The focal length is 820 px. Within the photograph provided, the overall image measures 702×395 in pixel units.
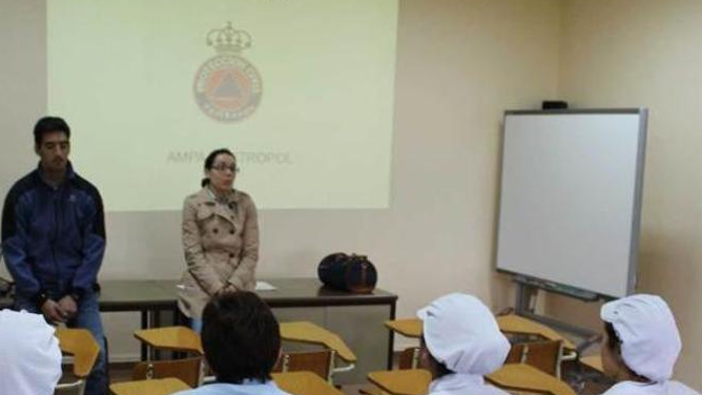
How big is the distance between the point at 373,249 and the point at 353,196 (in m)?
0.43

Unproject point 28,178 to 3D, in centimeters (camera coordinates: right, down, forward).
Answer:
(-158, -10, 397)

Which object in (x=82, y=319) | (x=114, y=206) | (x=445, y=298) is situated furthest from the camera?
(x=114, y=206)

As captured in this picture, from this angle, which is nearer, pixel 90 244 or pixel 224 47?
pixel 90 244

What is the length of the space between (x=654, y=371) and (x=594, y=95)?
13.9 feet

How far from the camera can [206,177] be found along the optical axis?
4.68m

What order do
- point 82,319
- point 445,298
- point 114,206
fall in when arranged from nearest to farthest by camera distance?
point 445,298
point 82,319
point 114,206

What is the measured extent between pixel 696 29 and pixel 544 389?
3137 millimetres

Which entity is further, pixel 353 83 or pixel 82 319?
pixel 353 83

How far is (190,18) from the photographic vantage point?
5263mm

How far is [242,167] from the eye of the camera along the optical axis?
5.48 metres

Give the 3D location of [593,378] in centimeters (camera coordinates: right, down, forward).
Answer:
(163, 122, 556)

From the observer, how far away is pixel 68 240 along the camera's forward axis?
4026 mm

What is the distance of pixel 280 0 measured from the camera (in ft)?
18.0

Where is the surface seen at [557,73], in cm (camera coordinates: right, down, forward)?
(164, -99, 656)

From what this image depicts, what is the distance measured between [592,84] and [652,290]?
1.60 meters

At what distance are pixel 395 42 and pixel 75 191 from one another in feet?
9.03

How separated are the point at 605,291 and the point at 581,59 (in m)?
1.92

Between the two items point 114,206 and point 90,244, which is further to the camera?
point 114,206

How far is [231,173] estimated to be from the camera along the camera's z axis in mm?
4575

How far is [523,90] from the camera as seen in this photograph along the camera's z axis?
6432 mm

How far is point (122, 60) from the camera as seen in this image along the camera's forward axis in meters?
5.09

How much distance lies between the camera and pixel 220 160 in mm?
4542
